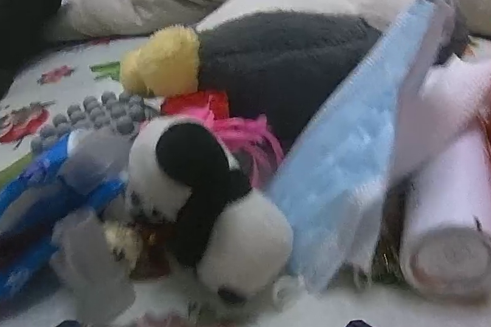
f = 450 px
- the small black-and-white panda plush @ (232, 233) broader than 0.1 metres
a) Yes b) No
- b)
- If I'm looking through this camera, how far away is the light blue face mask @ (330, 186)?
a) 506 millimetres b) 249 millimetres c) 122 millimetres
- b)
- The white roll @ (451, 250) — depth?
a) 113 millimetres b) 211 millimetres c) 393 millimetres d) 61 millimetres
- b)
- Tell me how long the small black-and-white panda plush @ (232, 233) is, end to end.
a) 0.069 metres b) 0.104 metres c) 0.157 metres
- b)
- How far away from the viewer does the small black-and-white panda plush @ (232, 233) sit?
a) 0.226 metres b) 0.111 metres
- a)
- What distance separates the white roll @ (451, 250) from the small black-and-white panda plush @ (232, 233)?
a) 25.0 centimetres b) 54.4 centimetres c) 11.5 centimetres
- c)
